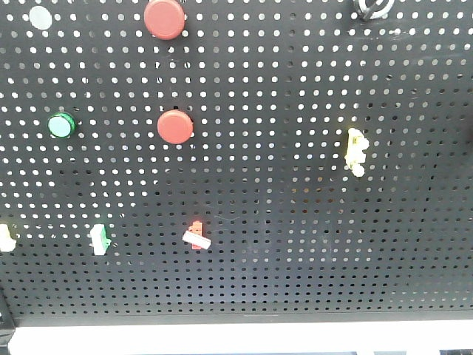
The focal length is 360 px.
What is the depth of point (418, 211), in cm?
48.0
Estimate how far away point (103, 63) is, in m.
0.390
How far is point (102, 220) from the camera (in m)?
0.476
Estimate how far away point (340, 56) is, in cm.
39.3
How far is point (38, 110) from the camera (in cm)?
41.0
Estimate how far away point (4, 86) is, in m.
0.395
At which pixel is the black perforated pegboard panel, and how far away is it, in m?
(162, 161), 0.439 m
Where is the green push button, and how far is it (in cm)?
(60, 125), 40.5 cm
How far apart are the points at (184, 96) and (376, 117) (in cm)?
22.4
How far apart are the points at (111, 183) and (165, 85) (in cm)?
14.3
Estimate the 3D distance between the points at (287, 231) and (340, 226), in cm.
7.1
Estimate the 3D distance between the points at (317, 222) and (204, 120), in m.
0.203
